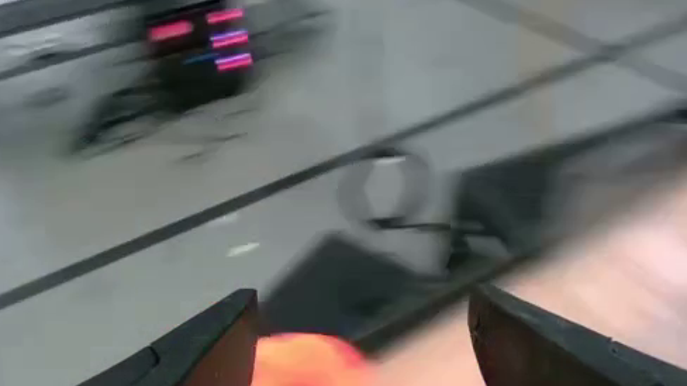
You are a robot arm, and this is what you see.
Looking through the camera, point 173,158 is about 199 cm away.
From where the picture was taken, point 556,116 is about 209 cm away.
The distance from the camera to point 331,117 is 217 cm.
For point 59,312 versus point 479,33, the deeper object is point 479,33.
